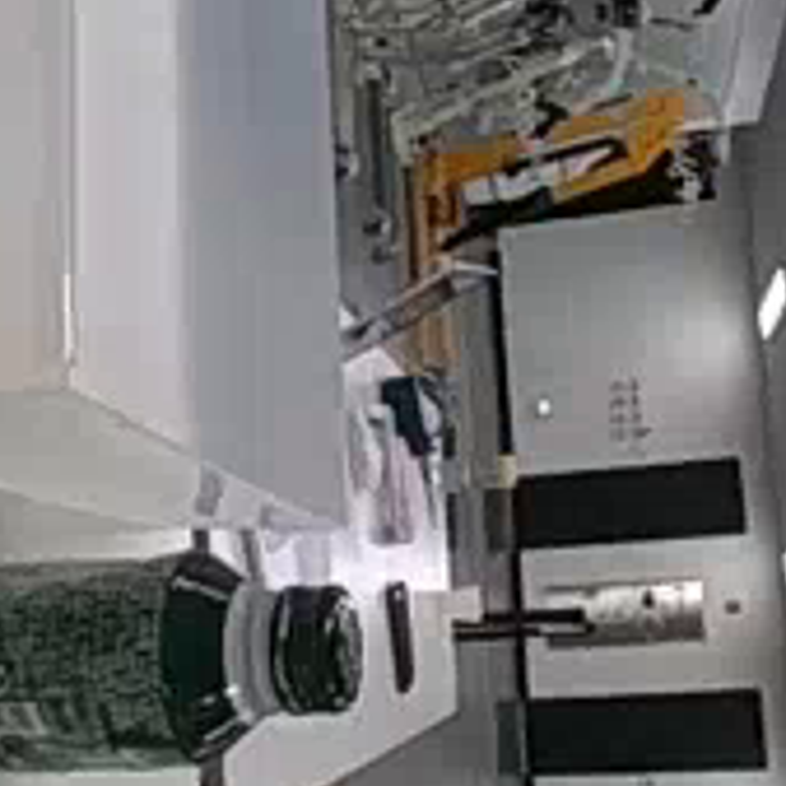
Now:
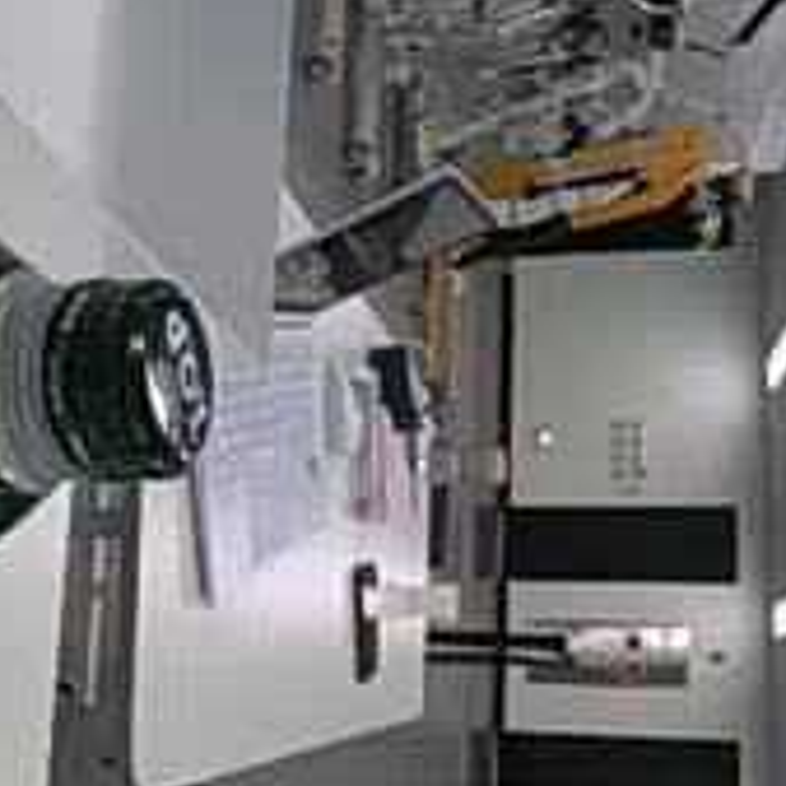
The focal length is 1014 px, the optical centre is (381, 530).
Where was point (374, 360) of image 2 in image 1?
[386, 395]
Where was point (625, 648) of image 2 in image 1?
[641, 606]
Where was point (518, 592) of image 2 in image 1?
[531, 562]
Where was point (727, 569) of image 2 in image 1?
[736, 520]
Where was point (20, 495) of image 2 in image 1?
[251, 728]
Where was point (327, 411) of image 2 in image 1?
[352, 453]
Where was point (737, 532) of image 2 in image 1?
[741, 482]
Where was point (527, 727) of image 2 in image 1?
[551, 694]
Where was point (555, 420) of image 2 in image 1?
[553, 388]
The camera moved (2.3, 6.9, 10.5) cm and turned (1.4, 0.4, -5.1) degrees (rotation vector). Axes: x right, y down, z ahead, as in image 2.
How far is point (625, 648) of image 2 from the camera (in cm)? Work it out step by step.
Match in image 1: (641, 606)
Lens distortion: small
With the camera's turn undone = (641, 606) rotated by (-1.4, -0.4, 5.1) degrees = (625, 653)
Disparity in y = 653 - 648 = 5 px, too small to triangulate
Depth ≈ 750.3 cm
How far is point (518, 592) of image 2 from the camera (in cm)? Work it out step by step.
Match in image 1: (531, 562)
Lens distortion: small
With the camera's turn undone = (531, 562) rotated by (-1.4, -0.4, 5.1) degrees = (519, 600)
Disparity in y = 600 - 592 = 8 px, too small to triangulate
Depth ≈ 763.8 cm
